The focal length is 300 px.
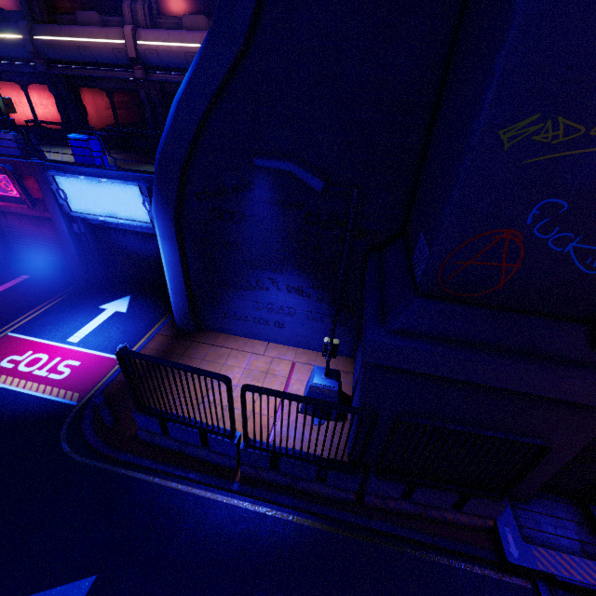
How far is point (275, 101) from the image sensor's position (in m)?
6.40

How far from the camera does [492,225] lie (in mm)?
4082

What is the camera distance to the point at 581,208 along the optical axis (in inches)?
148

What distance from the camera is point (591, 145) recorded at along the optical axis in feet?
11.2

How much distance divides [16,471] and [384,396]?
322 inches

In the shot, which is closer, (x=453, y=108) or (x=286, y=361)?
(x=453, y=108)

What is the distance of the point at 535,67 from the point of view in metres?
3.17

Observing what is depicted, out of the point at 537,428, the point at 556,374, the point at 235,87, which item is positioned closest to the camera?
the point at 556,374

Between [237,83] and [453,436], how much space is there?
8523mm

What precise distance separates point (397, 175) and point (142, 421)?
798 cm

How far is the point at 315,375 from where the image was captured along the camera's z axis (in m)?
7.80

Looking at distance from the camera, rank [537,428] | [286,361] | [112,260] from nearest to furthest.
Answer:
[537,428], [286,361], [112,260]

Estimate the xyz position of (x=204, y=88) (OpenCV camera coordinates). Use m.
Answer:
(-1.97, -4.42, 6.27)

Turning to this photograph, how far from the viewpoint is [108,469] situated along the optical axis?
22.1 feet

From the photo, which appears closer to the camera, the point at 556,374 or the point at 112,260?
the point at 556,374

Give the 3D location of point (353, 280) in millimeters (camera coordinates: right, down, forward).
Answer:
(1547, -481, 8320)

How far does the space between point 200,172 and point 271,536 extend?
833 centimetres

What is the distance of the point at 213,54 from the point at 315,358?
8146mm

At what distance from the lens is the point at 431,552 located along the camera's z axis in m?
5.85

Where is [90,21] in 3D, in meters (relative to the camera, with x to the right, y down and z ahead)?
(-9.00, -11.99, 12.94)

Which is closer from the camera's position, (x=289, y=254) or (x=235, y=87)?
(x=235, y=87)

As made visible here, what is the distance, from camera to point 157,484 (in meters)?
6.55

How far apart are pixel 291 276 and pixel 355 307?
6.84 ft
